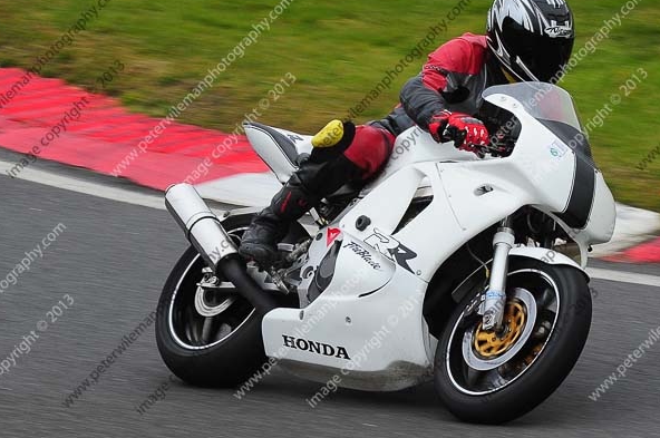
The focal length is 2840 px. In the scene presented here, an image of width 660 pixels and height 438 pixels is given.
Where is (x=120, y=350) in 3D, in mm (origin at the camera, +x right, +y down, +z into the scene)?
(-917, 577, 12435)

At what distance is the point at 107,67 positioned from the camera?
22.0m

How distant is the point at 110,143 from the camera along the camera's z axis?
18.7m

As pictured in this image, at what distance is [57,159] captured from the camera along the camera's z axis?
18.2 metres

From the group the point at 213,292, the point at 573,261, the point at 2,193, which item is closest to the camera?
the point at 573,261

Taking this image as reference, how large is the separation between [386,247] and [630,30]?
46.9 feet

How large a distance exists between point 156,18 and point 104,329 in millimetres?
12181

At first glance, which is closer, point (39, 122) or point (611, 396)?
point (611, 396)

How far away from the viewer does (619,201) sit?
17143 mm

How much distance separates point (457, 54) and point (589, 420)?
62.8 inches

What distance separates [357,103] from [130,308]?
747cm

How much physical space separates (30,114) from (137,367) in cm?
801

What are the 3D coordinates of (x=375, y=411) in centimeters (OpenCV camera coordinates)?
(17, 73, 1070)

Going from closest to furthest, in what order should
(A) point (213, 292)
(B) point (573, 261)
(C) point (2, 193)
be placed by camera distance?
(B) point (573, 261) < (A) point (213, 292) < (C) point (2, 193)

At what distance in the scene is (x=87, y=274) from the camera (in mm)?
14584

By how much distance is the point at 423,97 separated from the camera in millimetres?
10689

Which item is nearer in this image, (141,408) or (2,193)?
(141,408)

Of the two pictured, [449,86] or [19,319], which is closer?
[449,86]

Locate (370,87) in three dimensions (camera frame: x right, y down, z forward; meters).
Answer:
(0.31, -1.01, 21.77)

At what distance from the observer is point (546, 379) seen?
31.0 ft

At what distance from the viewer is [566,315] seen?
9469mm

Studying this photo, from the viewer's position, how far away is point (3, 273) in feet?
47.7

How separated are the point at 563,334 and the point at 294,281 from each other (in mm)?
2233
